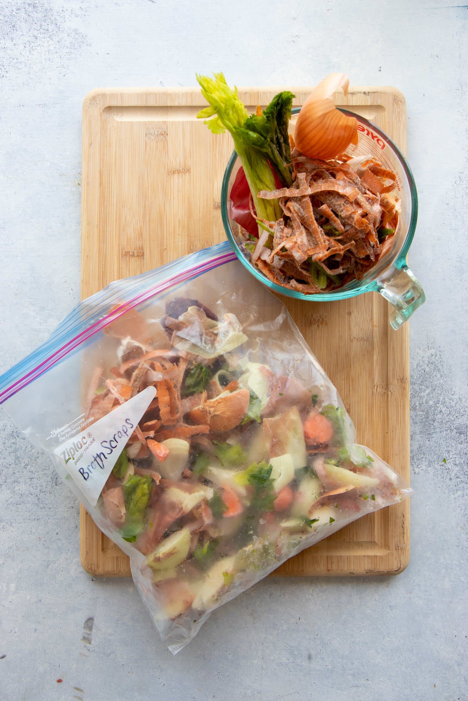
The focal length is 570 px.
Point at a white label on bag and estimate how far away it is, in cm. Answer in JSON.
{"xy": [102, 444], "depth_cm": 48.0}
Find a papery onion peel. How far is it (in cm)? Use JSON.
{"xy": [325, 121], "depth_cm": 44.6}
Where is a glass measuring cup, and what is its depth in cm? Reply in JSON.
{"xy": [391, 263], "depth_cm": 48.8}
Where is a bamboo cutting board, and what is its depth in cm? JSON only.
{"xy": [182, 220], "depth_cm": 55.9}
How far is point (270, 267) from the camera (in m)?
0.48
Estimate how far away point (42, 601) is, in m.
0.59
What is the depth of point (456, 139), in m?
0.58
